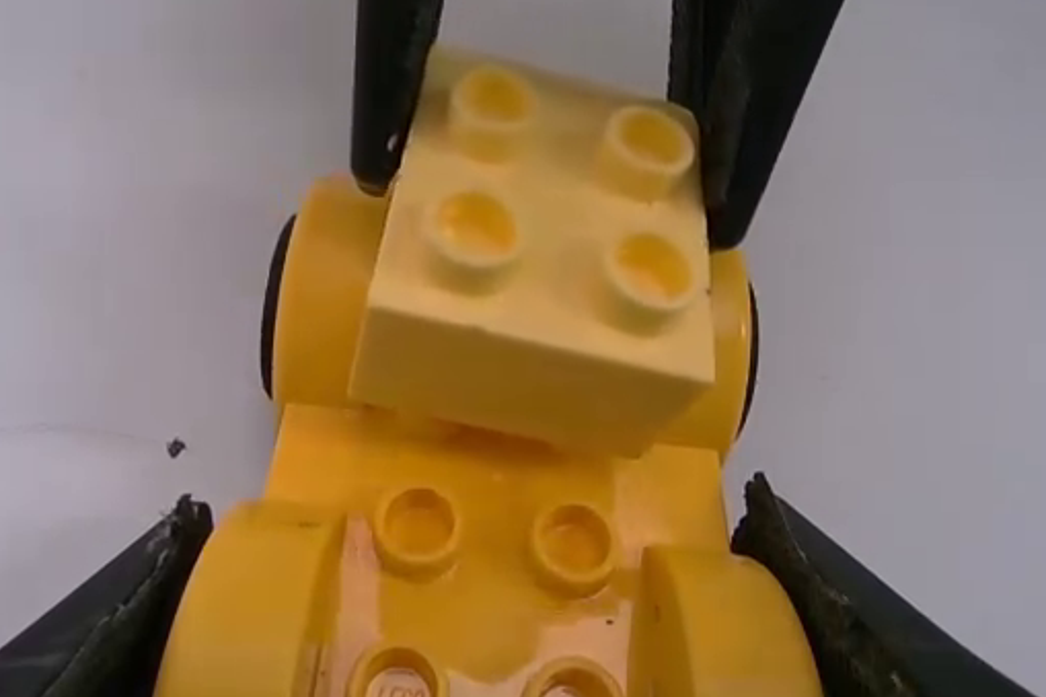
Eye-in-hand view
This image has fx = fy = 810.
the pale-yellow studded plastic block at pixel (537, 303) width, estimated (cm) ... 3.2
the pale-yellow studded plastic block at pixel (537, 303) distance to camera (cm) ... 7.7
